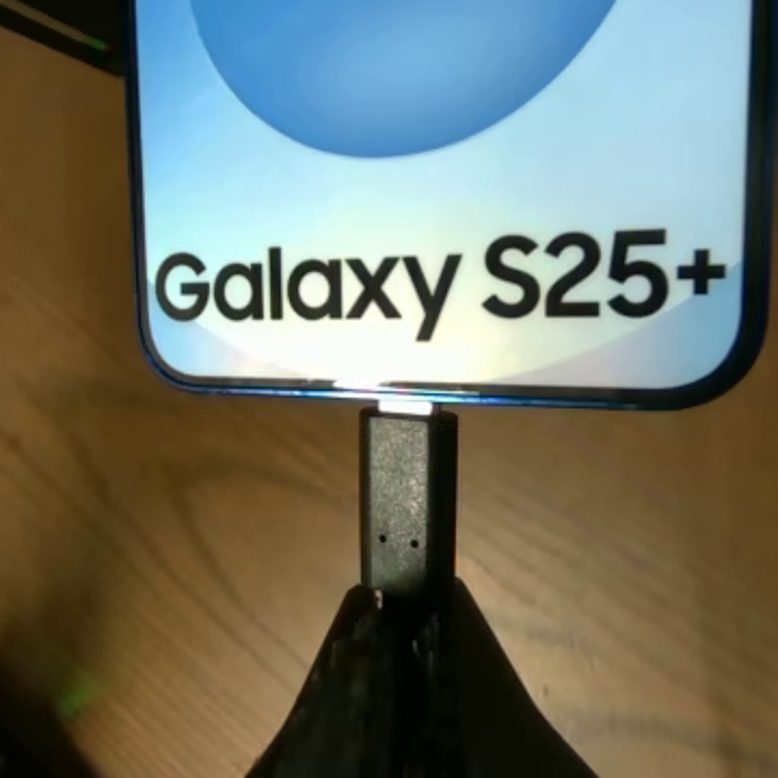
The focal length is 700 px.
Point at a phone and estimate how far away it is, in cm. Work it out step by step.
Pixel: (452, 182)
Edges: (135, 204), (770, 204)
Apparent span = 770 − 135 = 635 px
Actual span ≈ 7.4 cm
Depth = focal length × actual span / apparent span = 700 × 7.4 / 635 = 8.2 cm
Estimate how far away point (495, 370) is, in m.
0.078
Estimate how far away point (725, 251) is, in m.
0.071
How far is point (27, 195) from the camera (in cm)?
41.9
